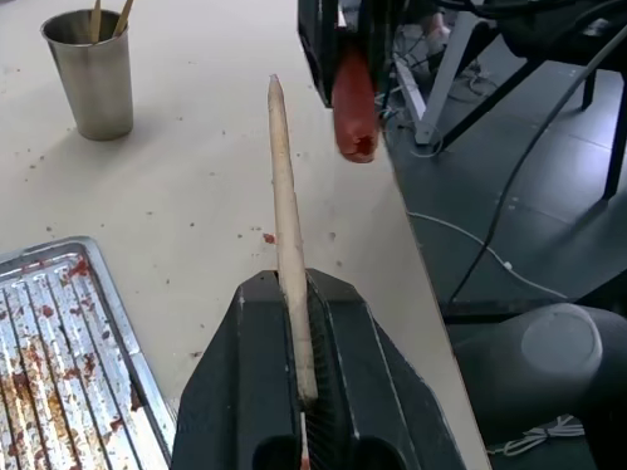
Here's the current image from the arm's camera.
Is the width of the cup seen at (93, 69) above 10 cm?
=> no
